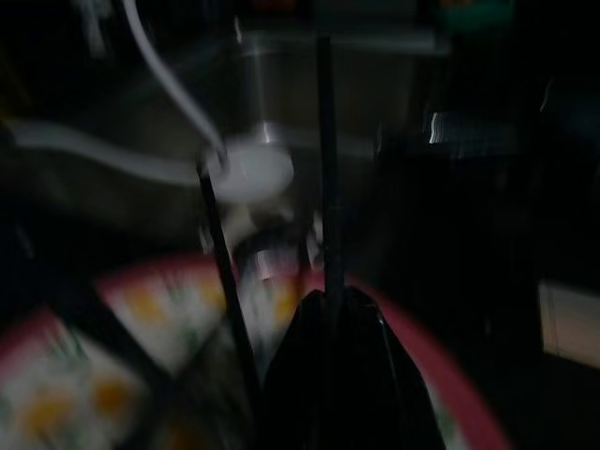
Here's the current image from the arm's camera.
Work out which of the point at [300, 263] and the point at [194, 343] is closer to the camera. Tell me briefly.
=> That would be the point at [194, 343].
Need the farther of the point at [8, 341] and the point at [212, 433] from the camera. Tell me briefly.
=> The point at [8, 341], I'd say.
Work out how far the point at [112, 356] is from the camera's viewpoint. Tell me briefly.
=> The point at [112, 356] sits about 16.1 cm away.
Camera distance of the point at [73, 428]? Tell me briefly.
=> About 14.2 cm from the camera.
